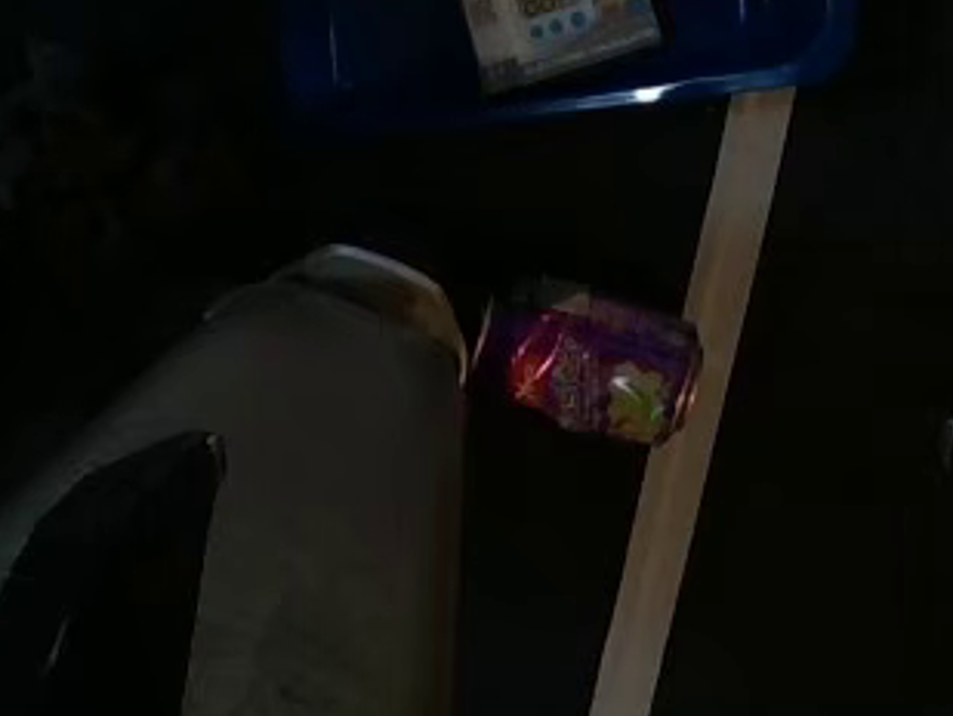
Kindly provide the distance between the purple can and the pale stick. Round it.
Around 10 cm.

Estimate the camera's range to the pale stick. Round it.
Around 63 cm.

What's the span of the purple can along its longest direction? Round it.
Around 10 cm.

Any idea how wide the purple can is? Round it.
Around 7 cm.

